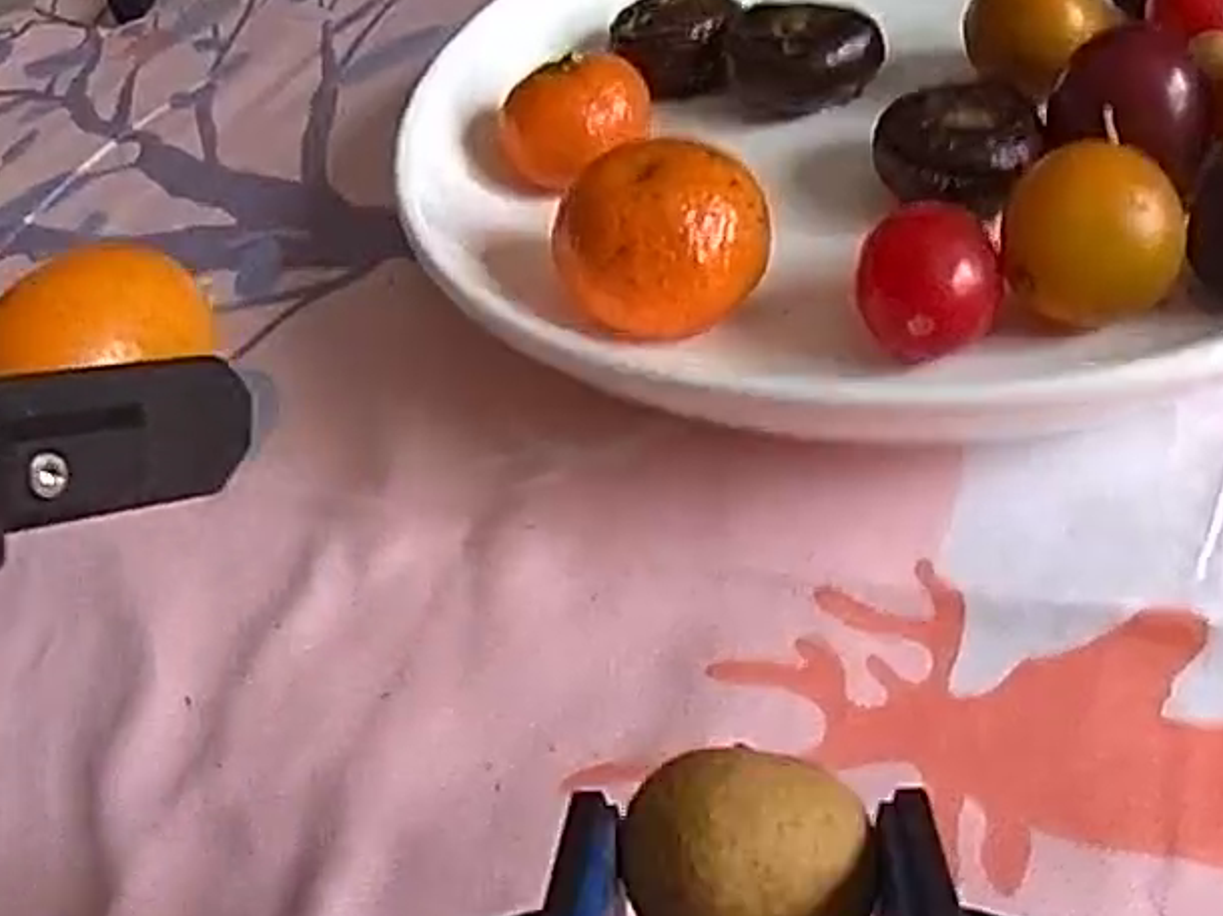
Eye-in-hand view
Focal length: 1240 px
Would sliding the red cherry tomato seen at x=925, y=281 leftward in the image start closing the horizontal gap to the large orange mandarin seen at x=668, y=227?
yes
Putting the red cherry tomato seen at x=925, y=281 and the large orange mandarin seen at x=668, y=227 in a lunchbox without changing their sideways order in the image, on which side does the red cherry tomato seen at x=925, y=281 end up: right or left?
right
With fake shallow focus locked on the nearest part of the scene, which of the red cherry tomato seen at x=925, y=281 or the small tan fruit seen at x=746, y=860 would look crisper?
the small tan fruit
